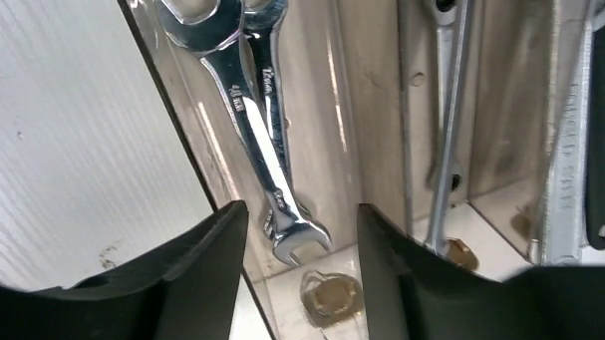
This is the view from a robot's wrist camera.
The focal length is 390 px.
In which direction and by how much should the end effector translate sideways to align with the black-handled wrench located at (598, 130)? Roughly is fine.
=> Right: 159 mm
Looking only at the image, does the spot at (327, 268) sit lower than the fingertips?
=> Yes
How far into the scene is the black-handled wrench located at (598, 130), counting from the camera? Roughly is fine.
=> Approximately 209 mm
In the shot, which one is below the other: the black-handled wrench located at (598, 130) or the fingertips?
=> The fingertips
